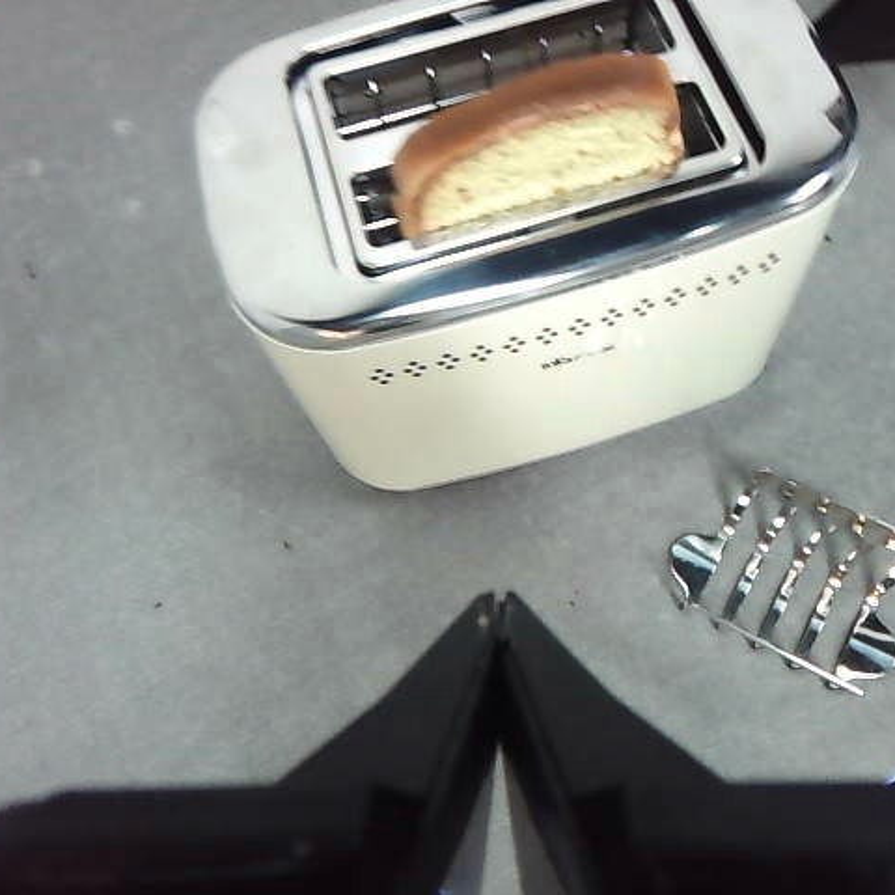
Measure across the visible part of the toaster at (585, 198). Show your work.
Real span: about 23.8 cm
Edges: (230, 295), (855, 125)
Span in pixels = sqrt((855 - 230)^2 + (295 - 125)^2) = 648 px
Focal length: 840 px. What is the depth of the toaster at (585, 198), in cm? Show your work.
Depth = focal length * real span / span in pixels = 840 * 23.8 / 648 = 30.9 cm
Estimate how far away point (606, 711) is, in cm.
9.2
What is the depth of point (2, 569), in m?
0.471
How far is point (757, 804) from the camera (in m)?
0.055
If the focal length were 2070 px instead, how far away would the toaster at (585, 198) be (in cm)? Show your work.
Depth = focal length * real span / span in pixels = 2070 * 23.8 / 648 = 76.0 cm
